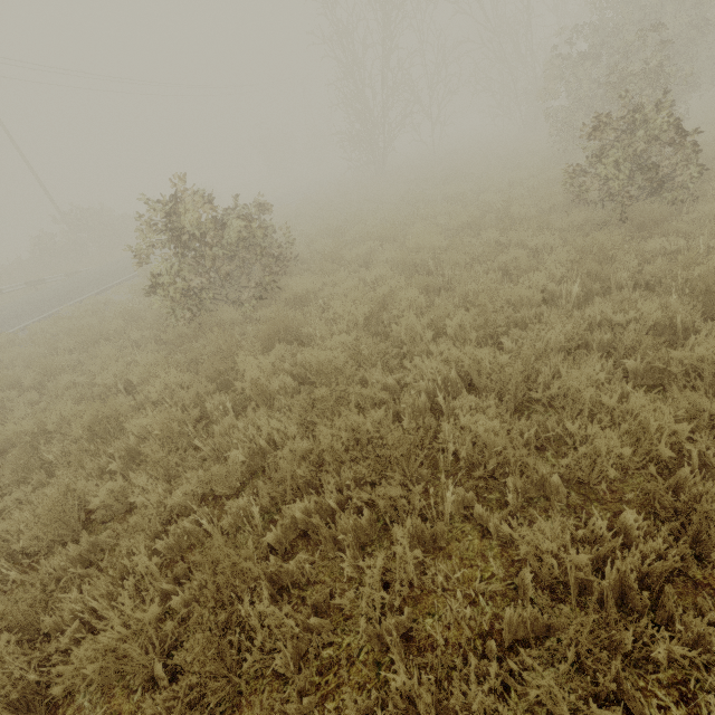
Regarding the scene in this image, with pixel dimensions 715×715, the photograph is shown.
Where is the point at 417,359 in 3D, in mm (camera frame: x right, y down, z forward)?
(724, 20, 4328)

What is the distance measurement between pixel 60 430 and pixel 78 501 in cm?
201

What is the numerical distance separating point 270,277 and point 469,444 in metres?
6.09

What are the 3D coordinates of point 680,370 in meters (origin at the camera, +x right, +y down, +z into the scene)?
(3.04, 0.12, 3.36)

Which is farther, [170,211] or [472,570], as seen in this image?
[170,211]

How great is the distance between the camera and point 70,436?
521cm

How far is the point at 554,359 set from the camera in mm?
3885

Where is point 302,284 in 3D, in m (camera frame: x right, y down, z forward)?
(-1.14, -1.51, 7.37)

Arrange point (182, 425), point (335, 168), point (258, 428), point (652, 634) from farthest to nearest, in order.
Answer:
point (335, 168) → point (182, 425) → point (258, 428) → point (652, 634)

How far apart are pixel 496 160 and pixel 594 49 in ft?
15.8

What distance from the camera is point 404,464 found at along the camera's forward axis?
10.6 ft

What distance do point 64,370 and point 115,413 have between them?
354cm

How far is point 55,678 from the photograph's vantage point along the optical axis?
2312 millimetres

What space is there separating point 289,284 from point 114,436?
4.35 metres

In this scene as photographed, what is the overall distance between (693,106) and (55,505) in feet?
84.7

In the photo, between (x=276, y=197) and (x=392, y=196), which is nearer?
(x=392, y=196)

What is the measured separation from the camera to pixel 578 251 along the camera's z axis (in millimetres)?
5910

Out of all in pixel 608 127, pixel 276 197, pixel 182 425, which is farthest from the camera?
pixel 276 197

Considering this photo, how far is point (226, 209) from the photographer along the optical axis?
349 inches

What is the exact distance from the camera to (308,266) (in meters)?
9.84

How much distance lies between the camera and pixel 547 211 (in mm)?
8602
